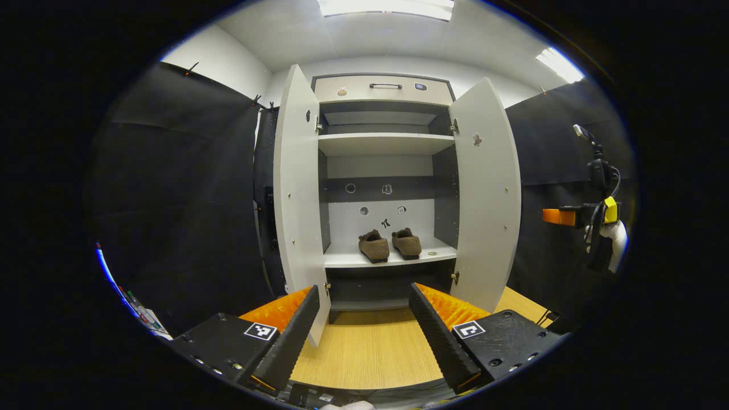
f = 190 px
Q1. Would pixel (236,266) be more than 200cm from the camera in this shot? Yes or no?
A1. No.

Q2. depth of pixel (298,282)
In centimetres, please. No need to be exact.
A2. About 33cm.

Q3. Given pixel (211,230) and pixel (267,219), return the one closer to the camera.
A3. Pixel (211,230).

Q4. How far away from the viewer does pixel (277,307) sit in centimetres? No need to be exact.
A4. About 10cm.

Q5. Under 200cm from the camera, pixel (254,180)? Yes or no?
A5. Yes.

